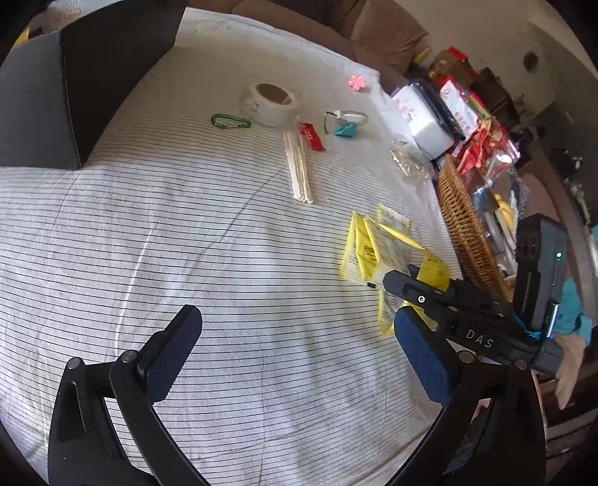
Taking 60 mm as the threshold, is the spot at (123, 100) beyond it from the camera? Yes
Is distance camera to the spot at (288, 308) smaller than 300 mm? Yes
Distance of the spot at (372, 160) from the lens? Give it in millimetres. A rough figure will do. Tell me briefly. The z-distance from the camera to the spot at (372, 160) is 314 mm.
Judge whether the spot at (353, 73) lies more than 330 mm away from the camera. Yes
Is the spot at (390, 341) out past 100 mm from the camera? Yes
